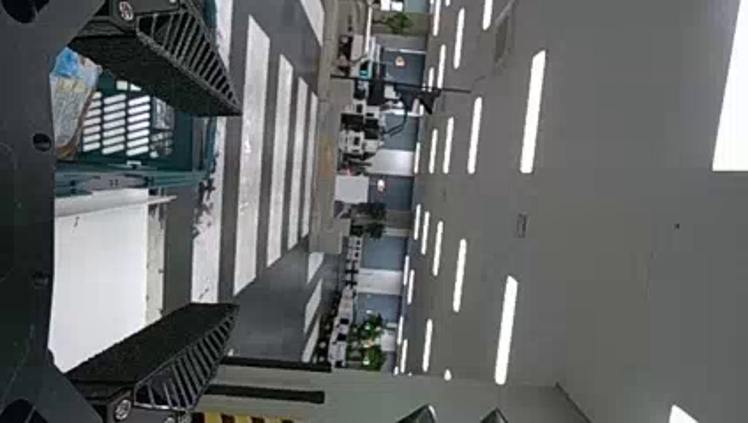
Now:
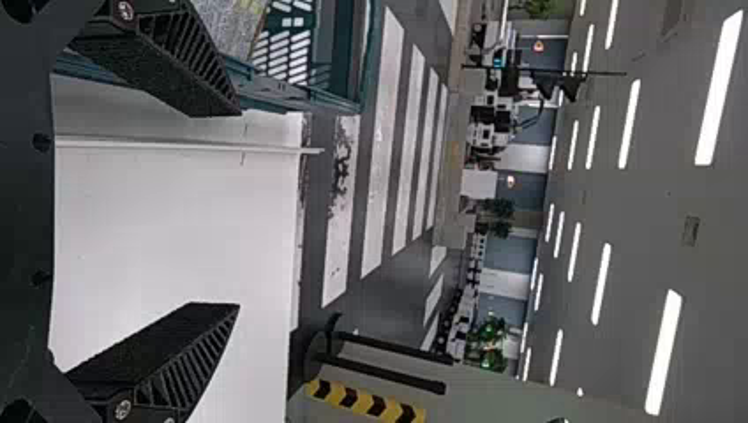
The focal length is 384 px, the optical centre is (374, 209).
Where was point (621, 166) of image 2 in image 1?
[471, 171]
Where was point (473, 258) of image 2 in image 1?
[350, 260]
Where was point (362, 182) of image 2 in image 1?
[231, 194]
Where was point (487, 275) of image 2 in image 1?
[364, 275]
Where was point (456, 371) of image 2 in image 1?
[334, 376]
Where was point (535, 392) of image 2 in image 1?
[408, 384]
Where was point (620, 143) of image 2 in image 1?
[468, 151]
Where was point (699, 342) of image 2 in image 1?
[529, 318]
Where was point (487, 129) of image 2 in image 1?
[358, 136]
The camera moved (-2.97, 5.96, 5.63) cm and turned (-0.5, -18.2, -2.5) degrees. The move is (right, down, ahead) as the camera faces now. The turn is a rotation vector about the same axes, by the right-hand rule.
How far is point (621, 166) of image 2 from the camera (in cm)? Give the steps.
In image 1: (471, 171)
Lens distortion: small
Corrected for the turn = (471, 171) rotated by (0.5, 18.2, 2.5) degrees = (620, 170)
Shift in y = 170 - 166 = 4 px, too small to triangulate
Estimated depth ≈ 557.9 cm
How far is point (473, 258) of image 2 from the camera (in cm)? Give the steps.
In image 1: (350, 260)
Lens distortion: small
Corrected for the turn = (350, 260) rotated by (0.5, 18.2, 2.5) degrees = (472, 260)
Shift in y = 260 - 258 = 2 px, too small to triangulate
Estimated depth ≈ 1391.3 cm
